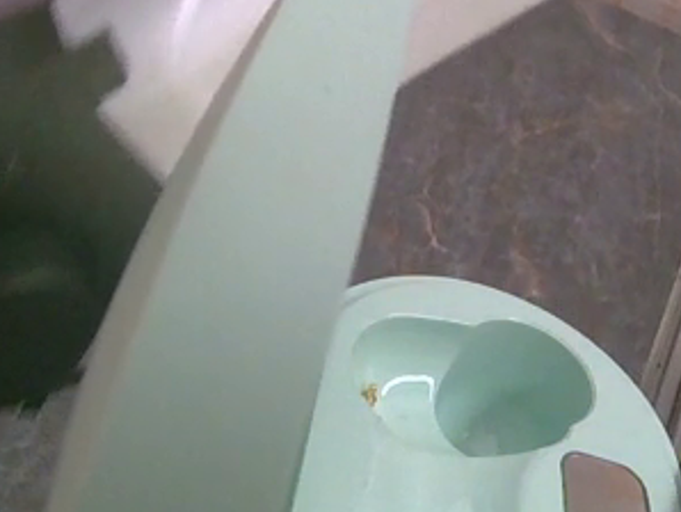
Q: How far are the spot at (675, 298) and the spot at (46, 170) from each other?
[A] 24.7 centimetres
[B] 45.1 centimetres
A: [B] 45.1 centimetres
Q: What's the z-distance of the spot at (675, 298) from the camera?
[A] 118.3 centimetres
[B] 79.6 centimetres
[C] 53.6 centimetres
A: [C] 53.6 centimetres
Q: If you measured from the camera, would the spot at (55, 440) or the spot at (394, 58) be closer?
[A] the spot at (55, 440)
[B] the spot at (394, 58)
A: [B] the spot at (394, 58)
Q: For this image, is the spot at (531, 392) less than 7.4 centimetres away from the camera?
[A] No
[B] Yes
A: [A] No
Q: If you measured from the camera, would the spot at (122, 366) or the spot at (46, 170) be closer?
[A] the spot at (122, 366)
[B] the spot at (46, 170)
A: [A] the spot at (122, 366)
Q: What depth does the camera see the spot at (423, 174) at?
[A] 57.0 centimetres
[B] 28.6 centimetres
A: [A] 57.0 centimetres
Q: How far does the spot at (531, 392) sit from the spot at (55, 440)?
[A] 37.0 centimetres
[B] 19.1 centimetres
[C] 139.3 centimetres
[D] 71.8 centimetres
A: [A] 37.0 centimetres
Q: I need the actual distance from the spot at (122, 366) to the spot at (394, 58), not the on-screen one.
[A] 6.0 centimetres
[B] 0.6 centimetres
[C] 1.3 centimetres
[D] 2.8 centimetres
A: [D] 2.8 centimetres
